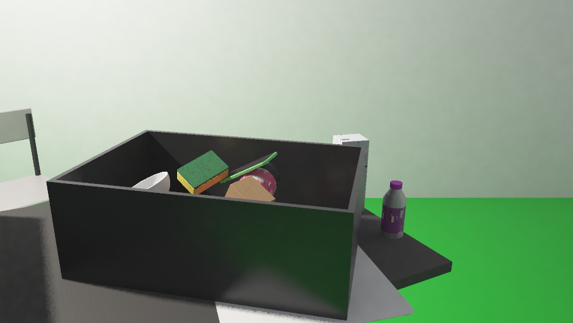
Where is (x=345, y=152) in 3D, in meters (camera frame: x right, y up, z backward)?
(0.147, 0.022, -1.176)

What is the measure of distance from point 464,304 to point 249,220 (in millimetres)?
1885

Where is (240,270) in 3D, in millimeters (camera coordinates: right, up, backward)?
(-88, -205, -887)

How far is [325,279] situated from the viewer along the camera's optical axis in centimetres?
85.4

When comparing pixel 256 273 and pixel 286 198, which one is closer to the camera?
pixel 256 273

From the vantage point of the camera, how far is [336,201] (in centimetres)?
122.2

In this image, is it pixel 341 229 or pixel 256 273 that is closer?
pixel 341 229

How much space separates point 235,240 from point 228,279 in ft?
0.283

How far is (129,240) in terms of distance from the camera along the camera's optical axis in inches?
36.19

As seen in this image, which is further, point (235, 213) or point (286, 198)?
point (286, 198)

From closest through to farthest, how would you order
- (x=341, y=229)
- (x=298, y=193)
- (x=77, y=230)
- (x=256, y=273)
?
(x=341, y=229) → (x=256, y=273) → (x=77, y=230) → (x=298, y=193)

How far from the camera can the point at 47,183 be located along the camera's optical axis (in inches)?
36.14

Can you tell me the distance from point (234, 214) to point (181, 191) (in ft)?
1.648

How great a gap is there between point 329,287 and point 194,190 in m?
0.396

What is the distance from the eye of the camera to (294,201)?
1.248 metres

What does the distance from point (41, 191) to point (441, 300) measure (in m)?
2.146

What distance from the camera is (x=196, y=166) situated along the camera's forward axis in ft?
3.617

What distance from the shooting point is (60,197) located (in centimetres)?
92.2

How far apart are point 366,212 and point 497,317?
136.6 centimetres

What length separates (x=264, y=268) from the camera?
2.868 feet

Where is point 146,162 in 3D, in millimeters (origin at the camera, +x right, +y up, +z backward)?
(-383, -3, -1283)

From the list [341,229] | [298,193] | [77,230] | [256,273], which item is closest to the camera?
[341,229]

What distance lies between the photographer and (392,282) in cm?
100.1
